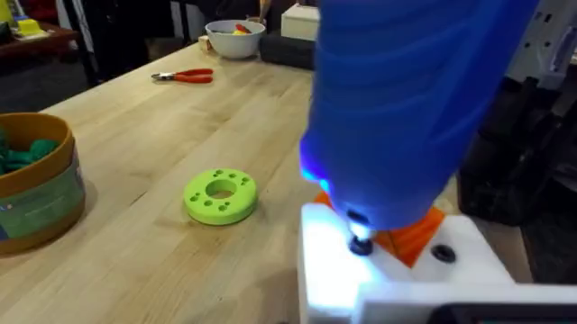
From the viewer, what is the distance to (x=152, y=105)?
0.624m

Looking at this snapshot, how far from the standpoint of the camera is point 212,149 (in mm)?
508

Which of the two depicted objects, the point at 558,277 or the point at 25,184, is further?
the point at 558,277

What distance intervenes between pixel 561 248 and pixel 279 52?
4.741 ft

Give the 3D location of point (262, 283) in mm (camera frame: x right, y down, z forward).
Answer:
(-23, 116, 322)

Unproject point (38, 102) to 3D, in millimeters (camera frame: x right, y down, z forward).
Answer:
(-1915, -489, 2538)

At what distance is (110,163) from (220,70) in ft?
1.321

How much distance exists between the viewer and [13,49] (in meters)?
1.238

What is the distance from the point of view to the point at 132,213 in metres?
0.391

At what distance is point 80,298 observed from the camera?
0.988 ft

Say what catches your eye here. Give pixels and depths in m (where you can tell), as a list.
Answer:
- white bowl [233,37]: 0.790 m
- bright green ring [220,195]
- bucket [36,194]: 0.313 m

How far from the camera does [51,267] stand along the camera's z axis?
0.327m

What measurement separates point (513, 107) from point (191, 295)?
397 millimetres

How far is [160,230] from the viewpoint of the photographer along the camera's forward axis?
37.1cm

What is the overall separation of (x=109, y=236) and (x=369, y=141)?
0.355m

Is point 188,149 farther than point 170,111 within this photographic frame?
No

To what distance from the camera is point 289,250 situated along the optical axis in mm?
356

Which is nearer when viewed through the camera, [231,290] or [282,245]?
[231,290]
